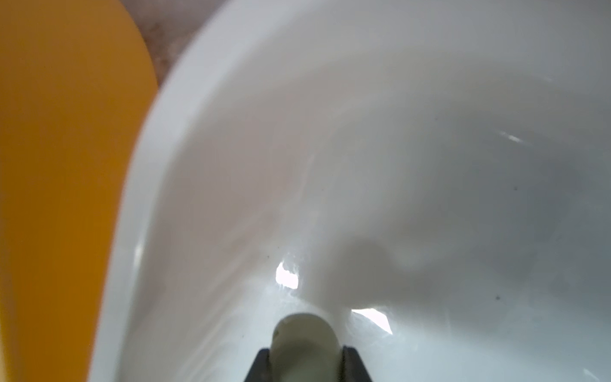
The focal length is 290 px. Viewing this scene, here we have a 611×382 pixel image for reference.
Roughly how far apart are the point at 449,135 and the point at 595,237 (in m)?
0.052

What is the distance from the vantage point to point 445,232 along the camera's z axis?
0.094 meters

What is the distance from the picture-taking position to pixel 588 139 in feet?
0.263

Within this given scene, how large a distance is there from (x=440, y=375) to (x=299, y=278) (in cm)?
6.3

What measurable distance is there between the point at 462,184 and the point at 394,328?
54 millimetres

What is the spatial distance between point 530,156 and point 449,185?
0.075 feet

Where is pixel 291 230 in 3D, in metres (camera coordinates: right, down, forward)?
(-0.005, 0.013, 0.103)

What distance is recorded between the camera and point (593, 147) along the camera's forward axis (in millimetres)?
80

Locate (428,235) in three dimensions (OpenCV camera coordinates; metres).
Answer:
(0.041, 0.014, 0.095)

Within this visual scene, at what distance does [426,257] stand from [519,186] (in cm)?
3.4

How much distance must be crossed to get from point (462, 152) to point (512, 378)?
0.078m

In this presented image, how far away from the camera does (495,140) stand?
0.085 m

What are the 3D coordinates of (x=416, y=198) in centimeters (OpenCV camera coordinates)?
(3.6, 0.2, 9.3)

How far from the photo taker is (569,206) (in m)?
0.084

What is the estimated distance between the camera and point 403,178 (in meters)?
0.093

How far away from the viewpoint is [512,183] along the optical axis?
86 mm

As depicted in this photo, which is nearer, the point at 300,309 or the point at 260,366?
the point at 260,366

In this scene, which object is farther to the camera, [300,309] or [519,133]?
[300,309]

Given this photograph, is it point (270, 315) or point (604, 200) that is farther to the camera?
point (270, 315)

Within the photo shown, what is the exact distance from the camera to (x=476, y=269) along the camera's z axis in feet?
0.310

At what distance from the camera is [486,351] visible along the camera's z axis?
100 mm
